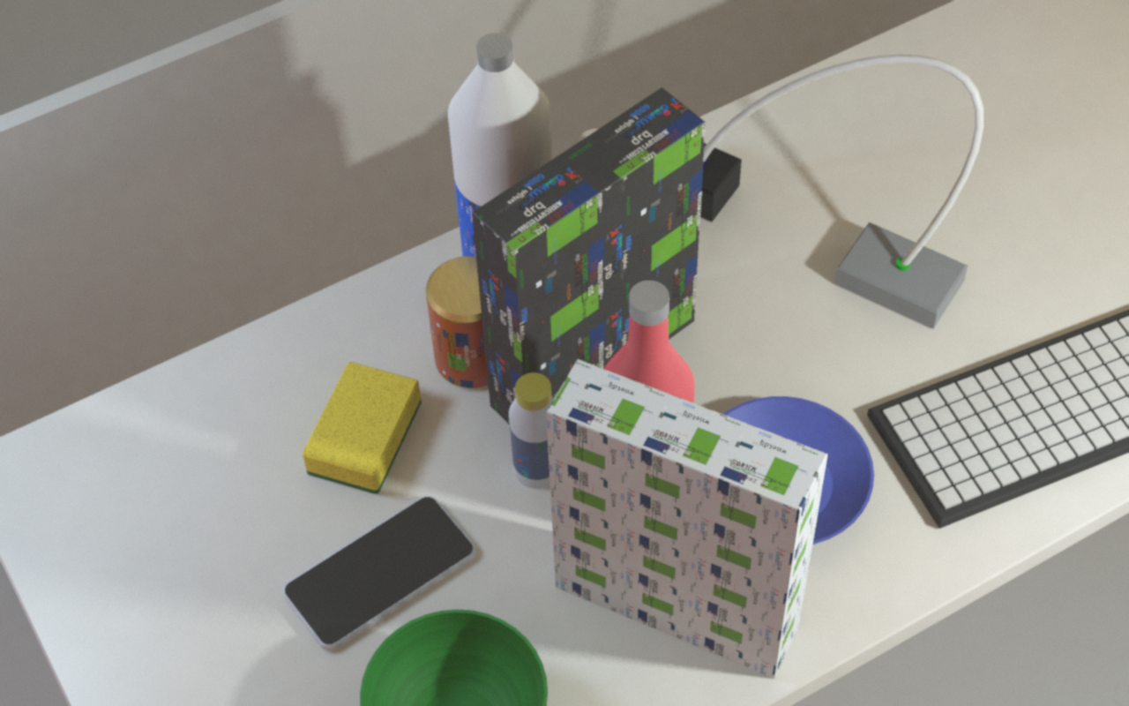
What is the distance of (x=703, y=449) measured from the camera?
1371 mm

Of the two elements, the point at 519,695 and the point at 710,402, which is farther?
the point at 710,402

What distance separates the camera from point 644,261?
163.1 centimetres

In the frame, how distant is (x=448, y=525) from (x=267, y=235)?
577 mm

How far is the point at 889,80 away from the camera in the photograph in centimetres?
194.9

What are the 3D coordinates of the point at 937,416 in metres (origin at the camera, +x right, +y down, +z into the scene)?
(0.332, 0.057, 1.683)

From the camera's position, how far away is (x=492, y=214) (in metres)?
1.496

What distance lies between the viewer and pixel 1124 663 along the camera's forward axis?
2.235 m

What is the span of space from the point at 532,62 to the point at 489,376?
55.7cm

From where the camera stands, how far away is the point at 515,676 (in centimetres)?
153.7

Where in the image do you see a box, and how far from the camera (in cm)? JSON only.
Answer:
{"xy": [590, 245], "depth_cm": 155.0}

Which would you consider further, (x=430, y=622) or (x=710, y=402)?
(x=710, y=402)

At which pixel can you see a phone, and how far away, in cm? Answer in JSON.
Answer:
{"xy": [378, 572], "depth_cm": 161.2}

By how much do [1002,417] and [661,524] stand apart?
404mm

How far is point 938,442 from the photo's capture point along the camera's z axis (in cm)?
166.7

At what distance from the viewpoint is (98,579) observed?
162.3 centimetres

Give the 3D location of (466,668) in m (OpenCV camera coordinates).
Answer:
(-0.081, 0.260, 1.555)

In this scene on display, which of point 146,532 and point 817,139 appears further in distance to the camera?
point 817,139

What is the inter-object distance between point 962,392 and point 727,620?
0.345 meters
